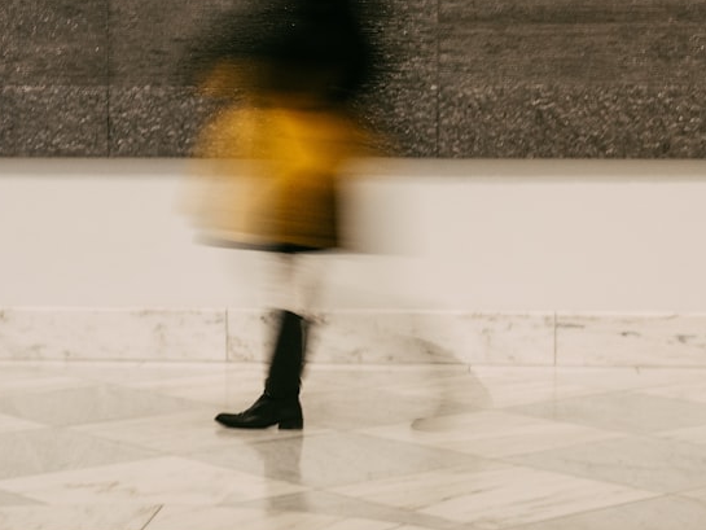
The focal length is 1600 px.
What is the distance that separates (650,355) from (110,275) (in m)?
2.52

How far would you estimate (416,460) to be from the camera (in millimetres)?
5104

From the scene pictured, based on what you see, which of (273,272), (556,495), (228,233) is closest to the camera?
(556,495)

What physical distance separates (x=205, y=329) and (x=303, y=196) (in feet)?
7.11

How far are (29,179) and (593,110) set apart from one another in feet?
8.65

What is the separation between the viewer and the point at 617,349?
7294 mm

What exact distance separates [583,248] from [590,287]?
18 cm

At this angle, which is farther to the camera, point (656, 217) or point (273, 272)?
point (656, 217)

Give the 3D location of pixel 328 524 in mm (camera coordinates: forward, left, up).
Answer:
(4106, 63, -668)

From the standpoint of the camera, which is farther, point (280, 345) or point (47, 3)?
point (47, 3)

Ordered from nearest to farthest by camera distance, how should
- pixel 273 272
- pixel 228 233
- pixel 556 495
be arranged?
pixel 556 495
pixel 273 272
pixel 228 233

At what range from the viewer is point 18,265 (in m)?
7.47

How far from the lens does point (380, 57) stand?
23.9 ft

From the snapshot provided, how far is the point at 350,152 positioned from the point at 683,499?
161 centimetres

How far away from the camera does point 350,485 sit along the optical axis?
4.71 meters

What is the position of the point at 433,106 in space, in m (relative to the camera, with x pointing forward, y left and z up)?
(7.32, -0.37, 0.72)

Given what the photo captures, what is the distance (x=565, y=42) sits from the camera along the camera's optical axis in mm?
7293

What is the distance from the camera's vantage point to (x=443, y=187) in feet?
24.1

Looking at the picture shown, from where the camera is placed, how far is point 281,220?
5345 millimetres

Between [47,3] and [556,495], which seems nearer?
[556,495]

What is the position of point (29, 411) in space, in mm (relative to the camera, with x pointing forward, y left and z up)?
(6020, 1229, -556)

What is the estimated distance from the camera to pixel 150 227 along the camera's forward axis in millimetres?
7417

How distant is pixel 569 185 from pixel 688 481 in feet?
8.93
